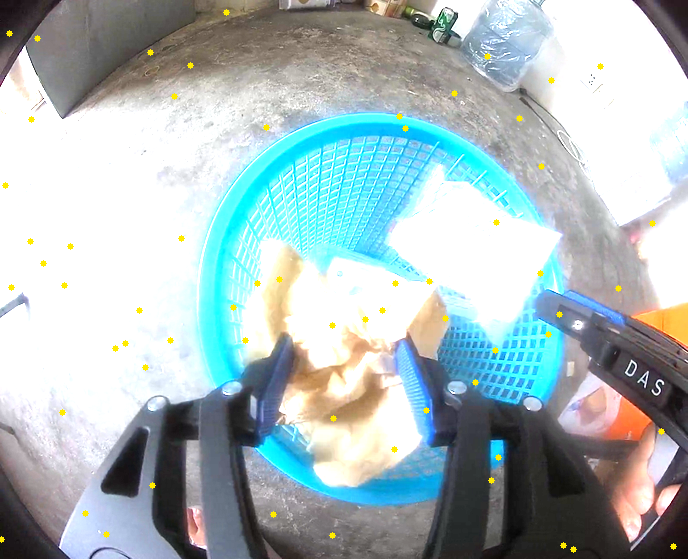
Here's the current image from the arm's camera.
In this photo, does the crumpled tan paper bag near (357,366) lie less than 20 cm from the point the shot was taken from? Yep
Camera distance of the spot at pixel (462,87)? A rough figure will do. About 57 cm.
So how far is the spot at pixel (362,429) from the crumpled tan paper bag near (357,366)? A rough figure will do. 3 cm or so.
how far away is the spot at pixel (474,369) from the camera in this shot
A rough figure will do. Depth: 21 cm.
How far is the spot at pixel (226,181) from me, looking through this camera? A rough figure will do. Estimated at 35 cm.
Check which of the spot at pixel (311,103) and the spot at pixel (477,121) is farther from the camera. Probably the spot at pixel (477,121).
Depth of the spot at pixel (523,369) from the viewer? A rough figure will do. 17 cm or so.
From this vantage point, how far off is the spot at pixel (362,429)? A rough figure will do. Approximately 10 cm.
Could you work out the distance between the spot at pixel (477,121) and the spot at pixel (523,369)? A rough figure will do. Looks like 61 cm.
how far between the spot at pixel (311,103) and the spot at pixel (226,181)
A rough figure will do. They're about 23 cm apart.
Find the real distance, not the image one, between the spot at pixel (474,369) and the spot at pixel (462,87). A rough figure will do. About 75 cm apart.
